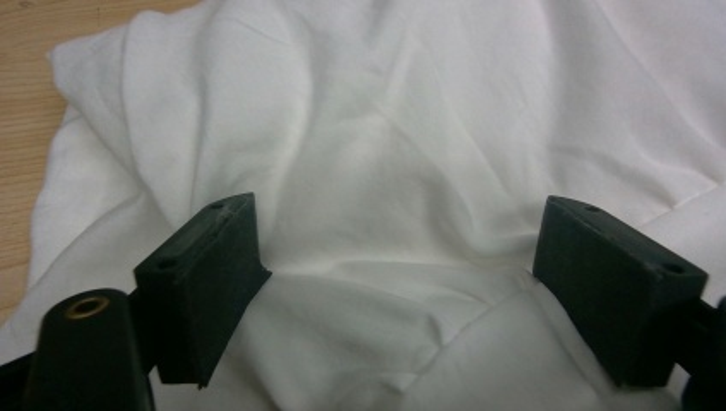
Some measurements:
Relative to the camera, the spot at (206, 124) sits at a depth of 0.106 m.
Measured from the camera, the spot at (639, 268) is 0.069 m away.
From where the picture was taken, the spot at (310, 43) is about 0.134 m away.
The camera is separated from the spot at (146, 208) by 0.105 m.
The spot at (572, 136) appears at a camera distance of 0.135 m.
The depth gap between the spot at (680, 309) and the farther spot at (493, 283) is 0.034 m.
